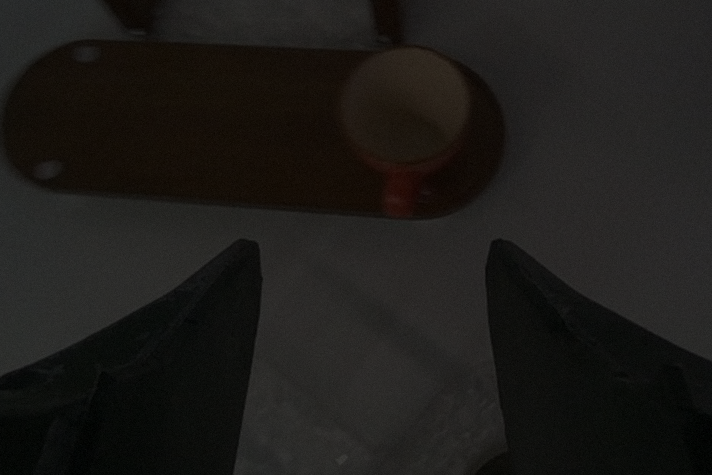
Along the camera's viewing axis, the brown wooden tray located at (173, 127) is 0.38 m out.
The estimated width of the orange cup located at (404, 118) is 0.06 m.
